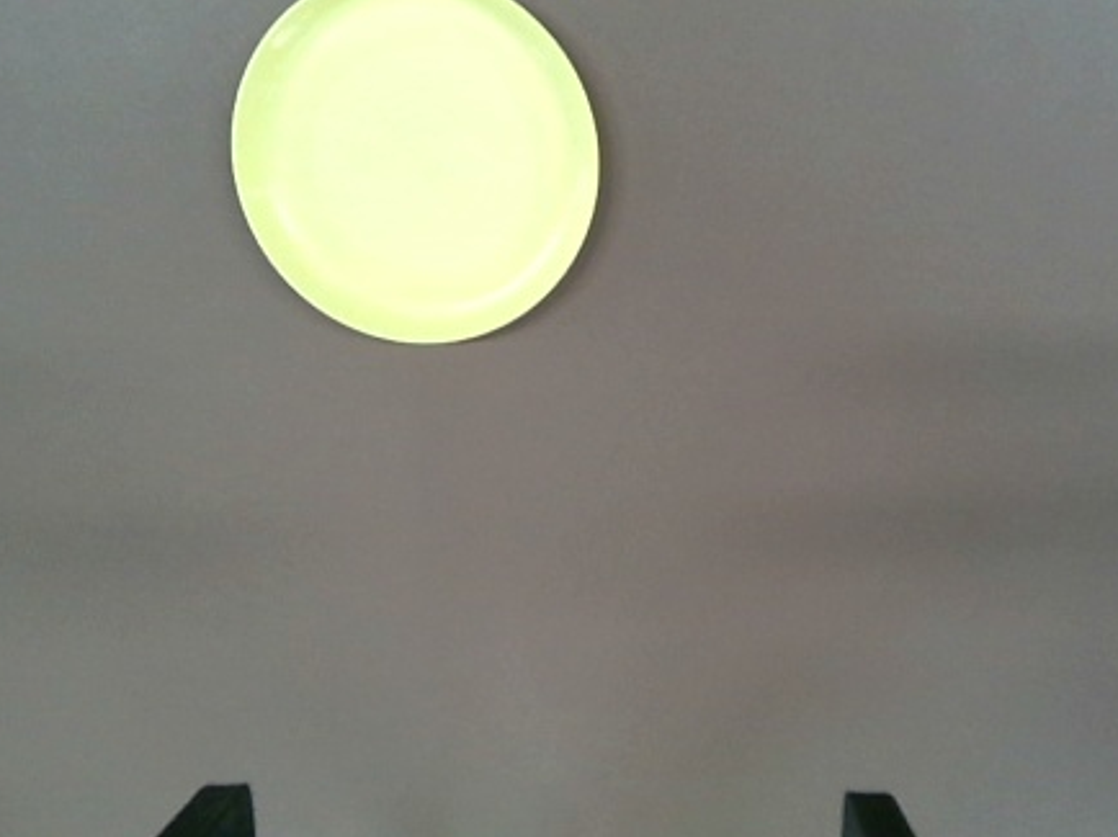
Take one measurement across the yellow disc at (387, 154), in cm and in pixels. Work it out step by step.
Actual size ≈ 18.3 cm
Opposite edges: (233, 154), (596, 154)
Size in pixels = 596 - 233 = 363 px
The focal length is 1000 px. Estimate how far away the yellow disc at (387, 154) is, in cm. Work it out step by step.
Distance = focal length × actual size / size in pixels = 1000 × 18.3 / 363 = 50.4 cm
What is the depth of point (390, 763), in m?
0.632
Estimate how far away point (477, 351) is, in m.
0.548
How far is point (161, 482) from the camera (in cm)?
57.0
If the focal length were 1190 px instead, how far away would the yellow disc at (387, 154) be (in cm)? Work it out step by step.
Distance = focal length × actual size / size in pixels = 1190 × 18.3 / 363 = 60.0 cm
